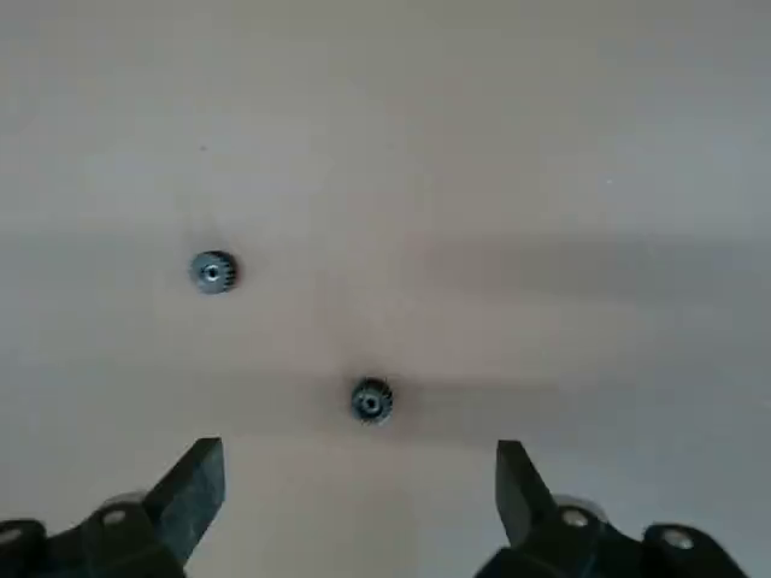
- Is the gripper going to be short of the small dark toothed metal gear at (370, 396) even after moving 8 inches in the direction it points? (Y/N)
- N
